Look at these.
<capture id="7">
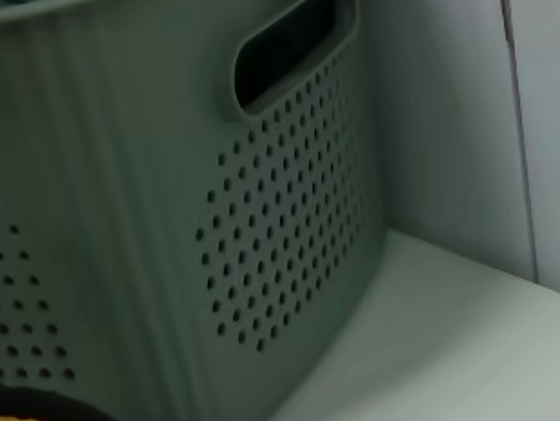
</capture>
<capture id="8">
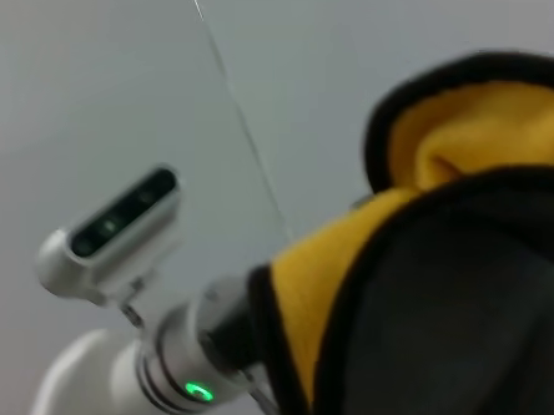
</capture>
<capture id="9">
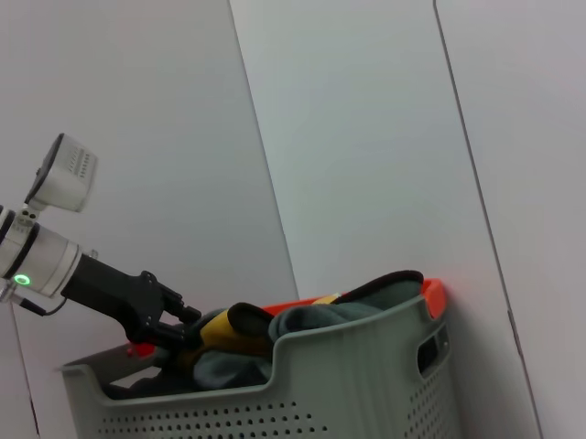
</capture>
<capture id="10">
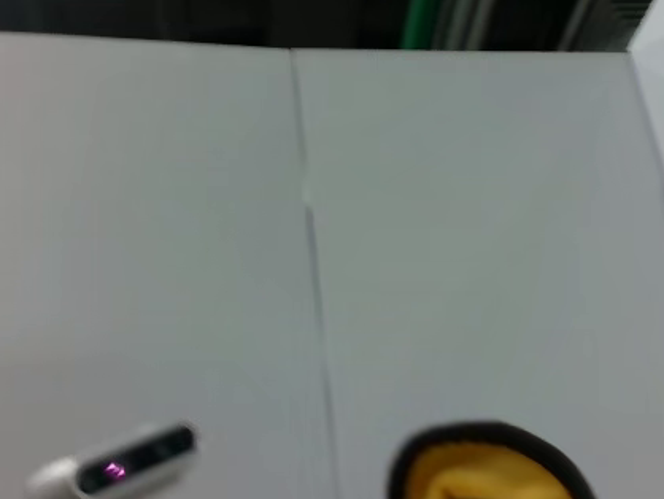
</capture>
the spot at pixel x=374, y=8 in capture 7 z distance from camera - 54.2cm
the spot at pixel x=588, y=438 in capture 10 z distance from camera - 81.0cm
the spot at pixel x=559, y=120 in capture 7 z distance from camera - 47.0cm
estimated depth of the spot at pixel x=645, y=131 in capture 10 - 99.5cm
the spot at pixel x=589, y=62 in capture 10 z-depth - 103.1cm
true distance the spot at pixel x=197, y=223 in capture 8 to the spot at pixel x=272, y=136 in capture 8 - 10.7cm
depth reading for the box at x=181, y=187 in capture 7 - 37.5cm
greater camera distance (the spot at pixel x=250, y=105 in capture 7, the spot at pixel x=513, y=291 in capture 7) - The spot at pixel x=513, y=291 in capture 7
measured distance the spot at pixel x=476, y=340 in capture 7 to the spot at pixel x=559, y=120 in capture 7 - 10.2cm
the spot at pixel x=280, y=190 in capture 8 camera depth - 67.7cm
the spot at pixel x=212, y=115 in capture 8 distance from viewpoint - 69.5cm
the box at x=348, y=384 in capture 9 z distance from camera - 40.5cm
